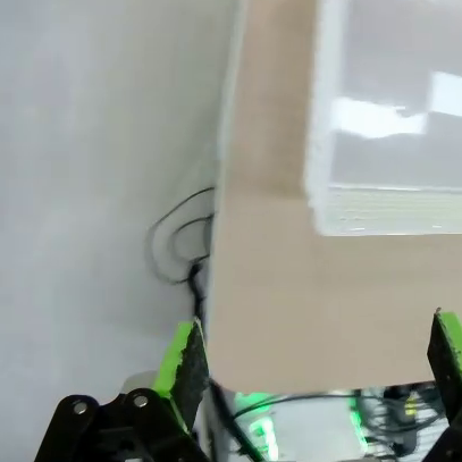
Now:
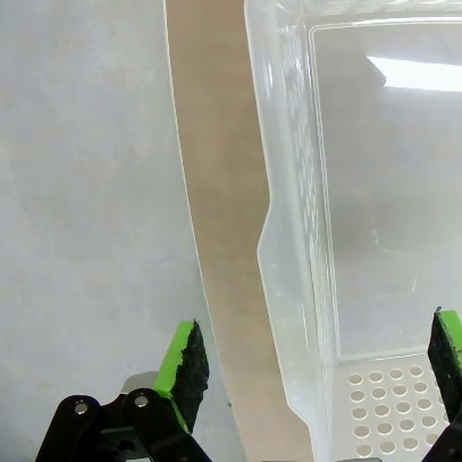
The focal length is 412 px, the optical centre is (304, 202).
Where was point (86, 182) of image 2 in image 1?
[8, 155]
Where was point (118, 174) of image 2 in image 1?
[40, 151]
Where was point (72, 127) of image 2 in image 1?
[6, 98]
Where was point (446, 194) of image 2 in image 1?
[391, 68]
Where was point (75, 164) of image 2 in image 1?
[1, 135]
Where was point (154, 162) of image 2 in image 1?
[78, 145]
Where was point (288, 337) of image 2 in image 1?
[330, 70]
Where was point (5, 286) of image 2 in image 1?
out of view
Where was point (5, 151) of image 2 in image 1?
out of view
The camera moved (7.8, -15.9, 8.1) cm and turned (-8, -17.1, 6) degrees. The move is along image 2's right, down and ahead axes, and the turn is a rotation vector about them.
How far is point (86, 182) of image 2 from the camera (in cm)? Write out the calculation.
In image 1: (8, 155)
Lens distortion: too large to triangulate
Estimated depth ≈ 112.1 cm
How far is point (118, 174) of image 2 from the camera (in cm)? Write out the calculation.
In image 1: (40, 151)
Lens distortion: too large to triangulate
Estimated depth ≈ 110.9 cm
